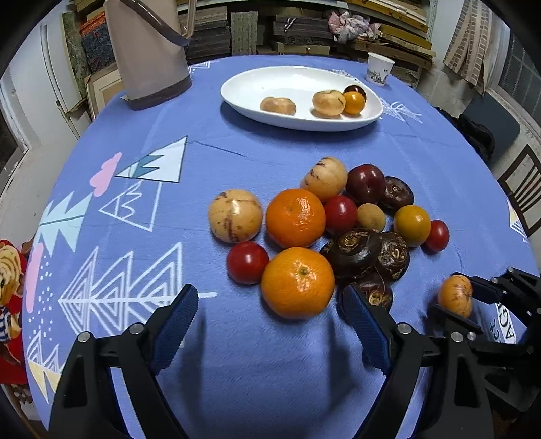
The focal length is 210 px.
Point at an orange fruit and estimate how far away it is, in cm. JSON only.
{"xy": [297, 281], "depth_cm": 11.7}
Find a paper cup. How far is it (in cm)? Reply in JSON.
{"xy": [380, 66], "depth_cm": 34.4}
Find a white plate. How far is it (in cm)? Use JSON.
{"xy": [245, 90], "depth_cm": 30.4}
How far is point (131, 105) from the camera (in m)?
0.326
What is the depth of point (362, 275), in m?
0.135
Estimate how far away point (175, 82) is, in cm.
32.1
